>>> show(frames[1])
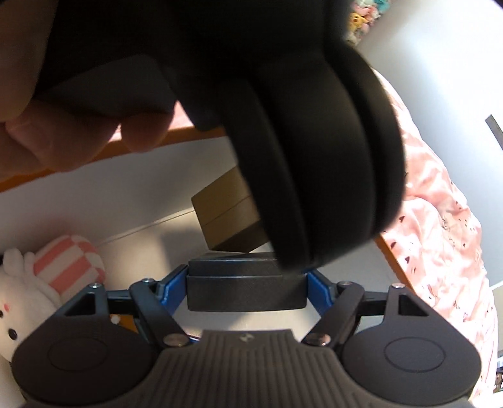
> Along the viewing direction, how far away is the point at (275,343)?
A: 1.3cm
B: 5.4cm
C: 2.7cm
B
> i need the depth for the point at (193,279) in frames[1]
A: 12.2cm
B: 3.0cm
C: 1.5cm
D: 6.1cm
A
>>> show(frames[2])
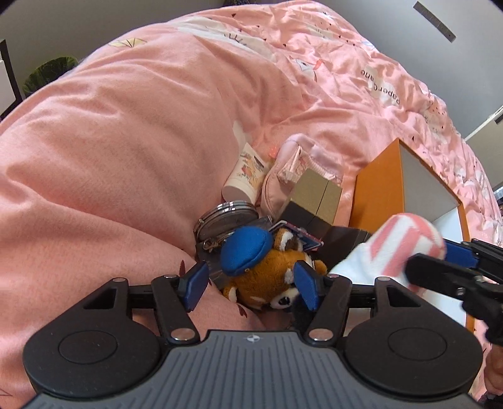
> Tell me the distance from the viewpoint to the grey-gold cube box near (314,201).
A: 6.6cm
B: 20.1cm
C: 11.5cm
B
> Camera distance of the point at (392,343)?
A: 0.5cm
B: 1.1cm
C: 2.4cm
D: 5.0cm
D
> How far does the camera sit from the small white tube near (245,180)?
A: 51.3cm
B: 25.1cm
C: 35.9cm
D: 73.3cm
B
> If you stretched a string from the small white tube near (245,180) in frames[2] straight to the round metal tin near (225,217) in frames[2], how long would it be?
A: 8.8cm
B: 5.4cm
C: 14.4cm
B
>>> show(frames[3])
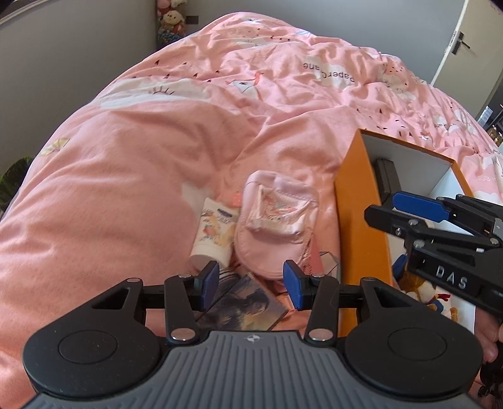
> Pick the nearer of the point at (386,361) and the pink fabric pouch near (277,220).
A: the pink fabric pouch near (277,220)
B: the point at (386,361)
B
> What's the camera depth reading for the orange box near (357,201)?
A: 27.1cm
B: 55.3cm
A
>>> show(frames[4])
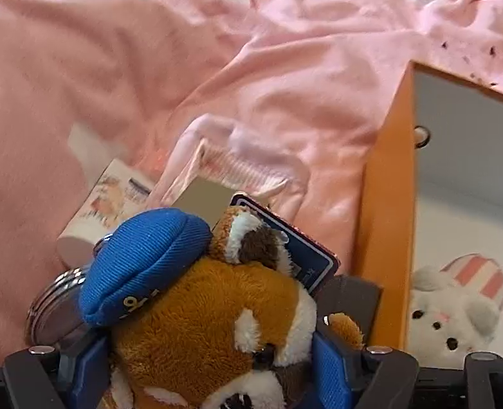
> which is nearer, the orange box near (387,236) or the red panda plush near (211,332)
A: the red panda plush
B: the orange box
A
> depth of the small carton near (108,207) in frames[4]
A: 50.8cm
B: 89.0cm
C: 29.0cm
C
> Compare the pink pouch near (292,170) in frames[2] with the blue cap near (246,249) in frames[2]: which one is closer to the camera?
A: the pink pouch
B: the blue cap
B
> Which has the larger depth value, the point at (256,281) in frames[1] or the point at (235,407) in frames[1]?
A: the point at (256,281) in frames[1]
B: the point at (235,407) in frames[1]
A
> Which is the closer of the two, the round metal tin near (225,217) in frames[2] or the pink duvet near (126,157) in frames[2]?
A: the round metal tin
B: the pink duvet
B
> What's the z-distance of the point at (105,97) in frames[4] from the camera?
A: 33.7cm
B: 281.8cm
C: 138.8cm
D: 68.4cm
A
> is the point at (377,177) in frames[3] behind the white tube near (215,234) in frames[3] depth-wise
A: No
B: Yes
B
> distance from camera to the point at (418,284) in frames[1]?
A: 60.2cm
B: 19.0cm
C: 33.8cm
C
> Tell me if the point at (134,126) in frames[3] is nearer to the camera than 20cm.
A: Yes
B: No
B
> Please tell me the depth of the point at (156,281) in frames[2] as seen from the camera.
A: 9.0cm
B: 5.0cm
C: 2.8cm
A
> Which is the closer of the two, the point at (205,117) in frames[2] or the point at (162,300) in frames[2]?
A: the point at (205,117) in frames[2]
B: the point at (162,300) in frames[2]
B
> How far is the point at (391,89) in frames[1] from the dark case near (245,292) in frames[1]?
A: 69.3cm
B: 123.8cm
B
